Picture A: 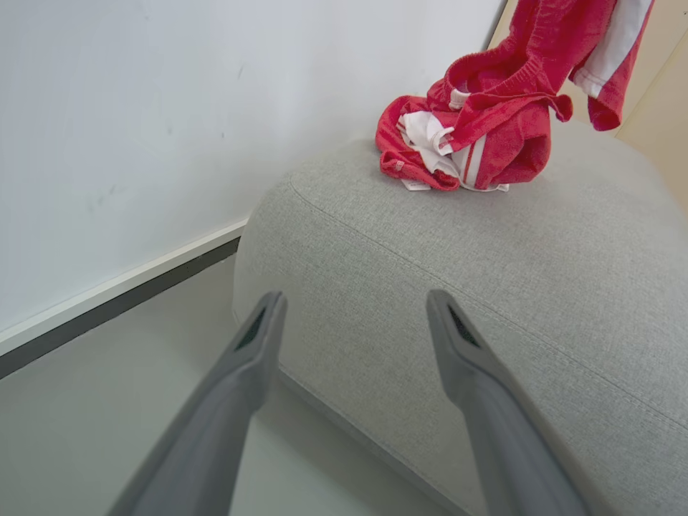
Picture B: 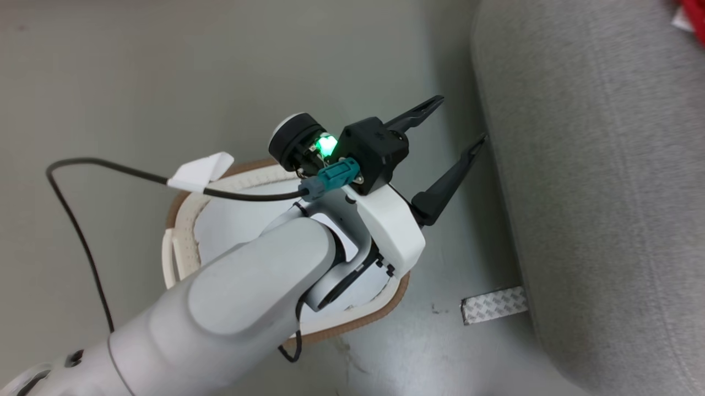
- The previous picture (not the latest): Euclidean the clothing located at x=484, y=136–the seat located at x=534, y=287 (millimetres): 152
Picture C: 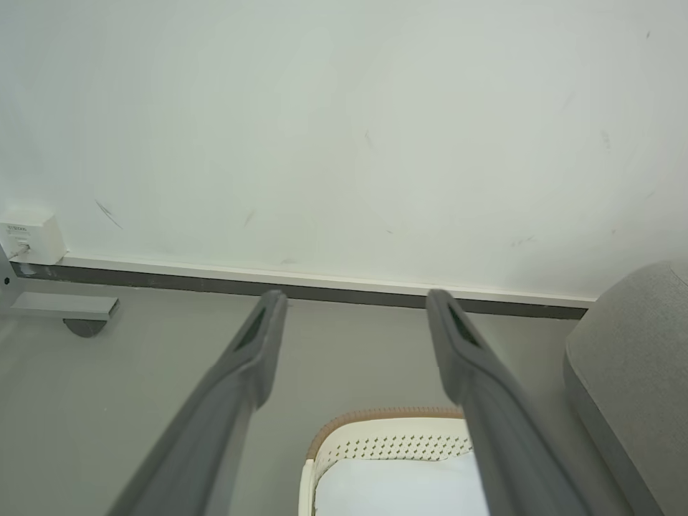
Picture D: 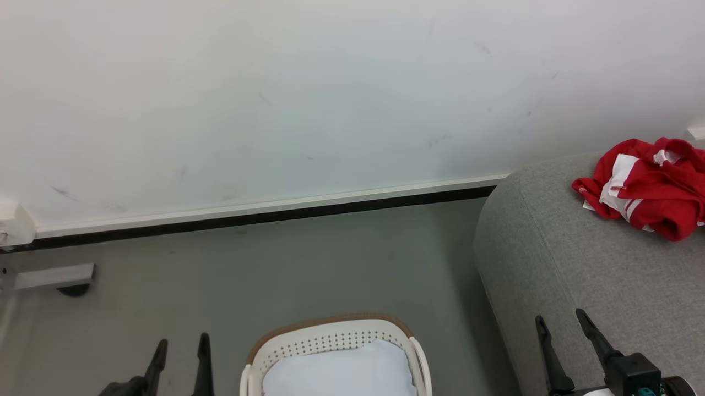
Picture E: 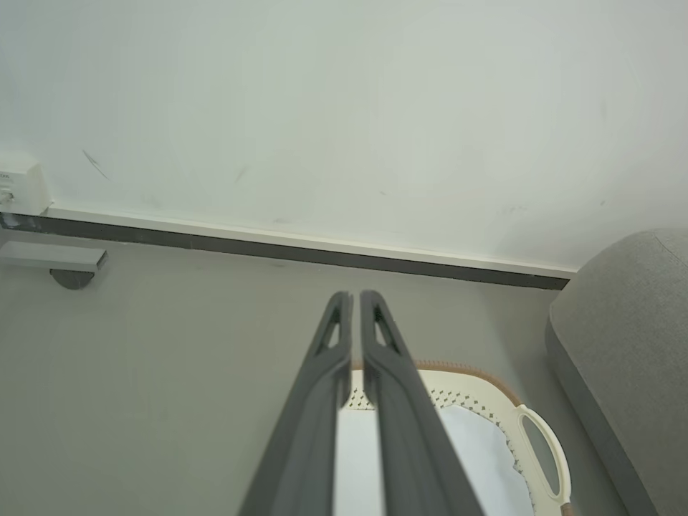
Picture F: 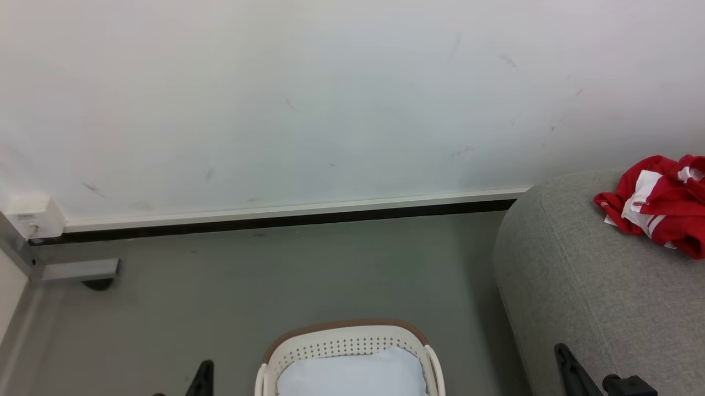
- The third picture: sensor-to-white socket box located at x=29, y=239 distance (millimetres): 643
